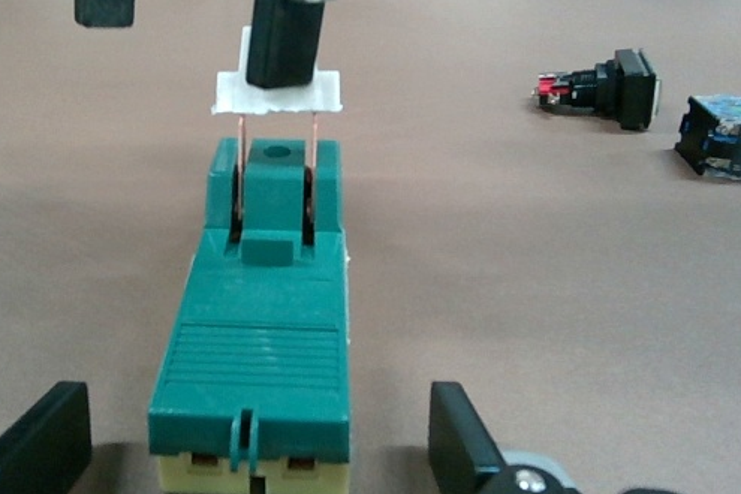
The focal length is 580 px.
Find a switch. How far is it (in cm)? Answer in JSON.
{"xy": [252, 337], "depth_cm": 14.0}
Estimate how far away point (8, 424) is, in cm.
15.4
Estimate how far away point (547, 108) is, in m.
0.355
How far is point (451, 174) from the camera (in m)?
0.279
